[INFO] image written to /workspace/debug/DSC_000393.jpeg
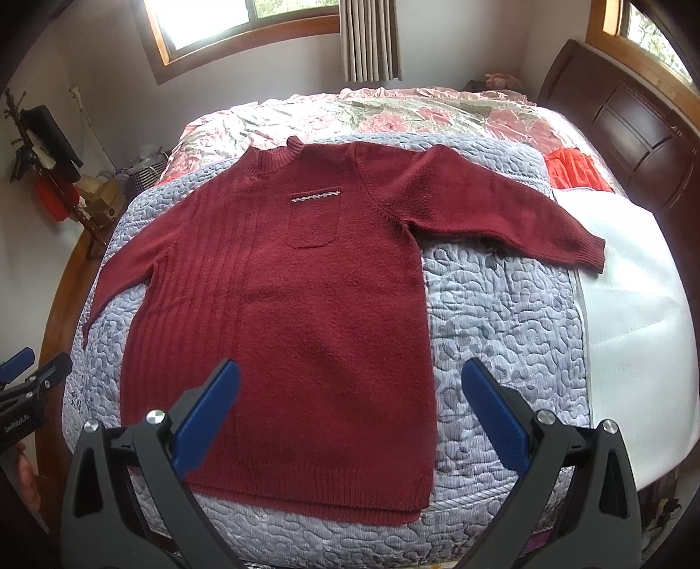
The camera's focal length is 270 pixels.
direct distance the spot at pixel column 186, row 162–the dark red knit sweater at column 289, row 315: 1061 millimetres
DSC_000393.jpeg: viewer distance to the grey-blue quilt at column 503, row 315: 330 millimetres
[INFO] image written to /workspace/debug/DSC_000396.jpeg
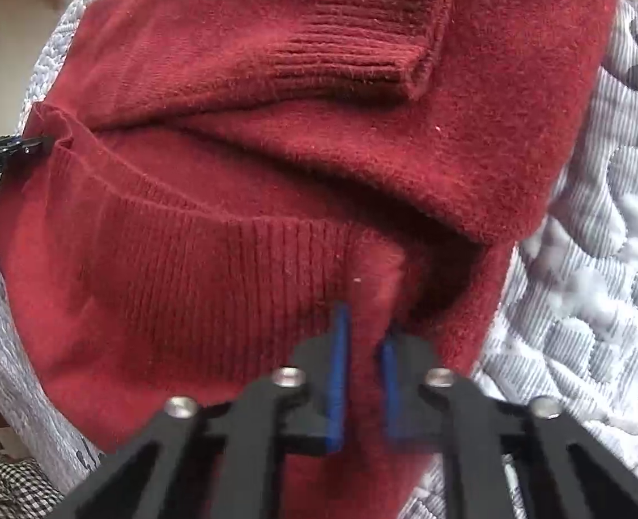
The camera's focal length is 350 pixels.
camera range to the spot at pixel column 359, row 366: 112 millimetres
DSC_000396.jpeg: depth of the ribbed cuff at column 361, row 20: 114 millimetres
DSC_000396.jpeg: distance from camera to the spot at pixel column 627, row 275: 83 millimetres
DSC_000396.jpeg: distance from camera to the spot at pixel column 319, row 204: 131 millimetres
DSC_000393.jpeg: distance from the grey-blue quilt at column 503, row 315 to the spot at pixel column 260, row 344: 329 millimetres
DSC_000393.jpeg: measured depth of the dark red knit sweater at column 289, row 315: 336 millimetres
